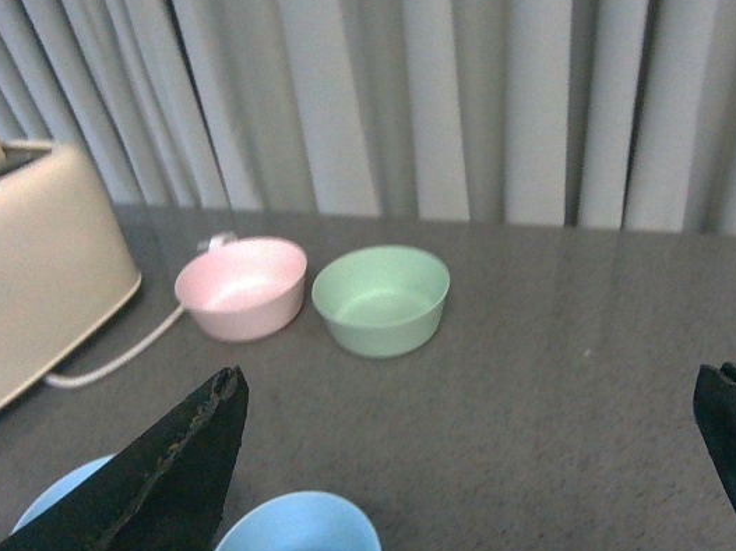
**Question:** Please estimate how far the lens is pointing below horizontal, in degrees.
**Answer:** 34 degrees

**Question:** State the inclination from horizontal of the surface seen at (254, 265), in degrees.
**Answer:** 57 degrees

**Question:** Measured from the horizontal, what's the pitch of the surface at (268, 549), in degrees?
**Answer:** 80 degrees

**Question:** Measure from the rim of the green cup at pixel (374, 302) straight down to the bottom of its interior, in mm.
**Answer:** 41 mm

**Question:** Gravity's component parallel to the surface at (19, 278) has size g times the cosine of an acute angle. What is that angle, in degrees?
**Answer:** 5 degrees

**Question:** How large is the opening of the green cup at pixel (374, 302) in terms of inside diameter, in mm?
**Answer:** 114 mm

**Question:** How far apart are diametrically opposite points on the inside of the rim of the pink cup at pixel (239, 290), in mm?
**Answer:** 107 mm

